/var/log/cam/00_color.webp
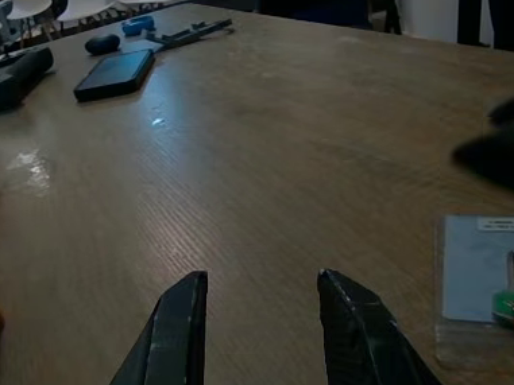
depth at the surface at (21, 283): 32 centimeters
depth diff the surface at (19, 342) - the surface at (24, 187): -18 centimeters
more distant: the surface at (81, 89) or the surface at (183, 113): the surface at (81, 89)
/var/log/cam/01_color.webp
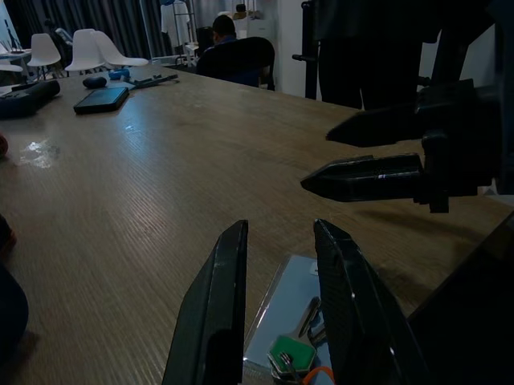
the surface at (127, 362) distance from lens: 17 centimeters
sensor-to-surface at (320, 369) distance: 16 centimeters
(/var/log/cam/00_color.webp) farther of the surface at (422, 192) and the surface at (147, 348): the surface at (422, 192)
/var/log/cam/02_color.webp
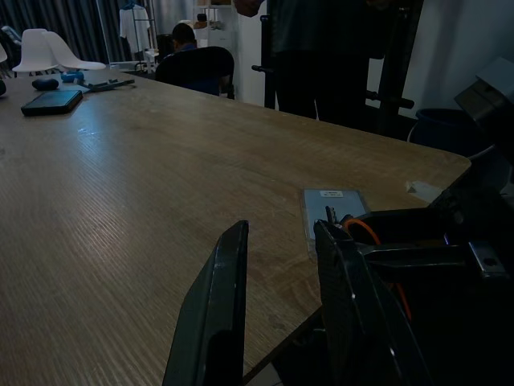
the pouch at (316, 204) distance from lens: 32 centimeters
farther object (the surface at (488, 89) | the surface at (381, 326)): the surface at (488, 89)
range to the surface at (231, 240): 9 centimeters
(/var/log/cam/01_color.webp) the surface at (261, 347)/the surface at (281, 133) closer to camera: the surface at (261, 347)
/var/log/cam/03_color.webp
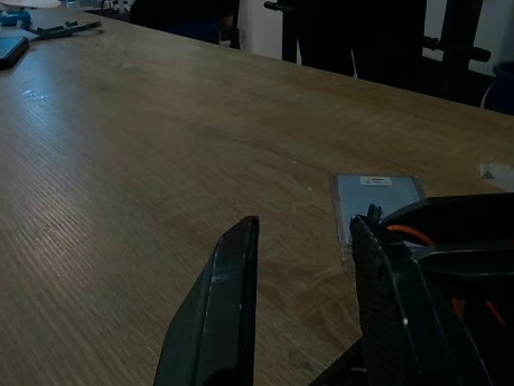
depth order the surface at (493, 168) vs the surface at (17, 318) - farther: the surface at (493, 168)
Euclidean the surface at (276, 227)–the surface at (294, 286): 5 centimeters
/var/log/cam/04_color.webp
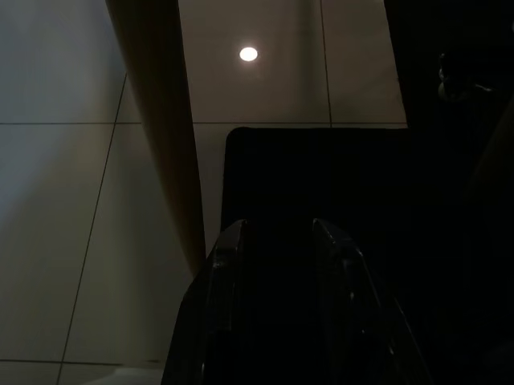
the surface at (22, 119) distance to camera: 90 centimeters
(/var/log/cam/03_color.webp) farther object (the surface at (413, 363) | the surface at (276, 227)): the surface at (276, 227)
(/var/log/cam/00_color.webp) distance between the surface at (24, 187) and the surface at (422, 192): 31 centimeters
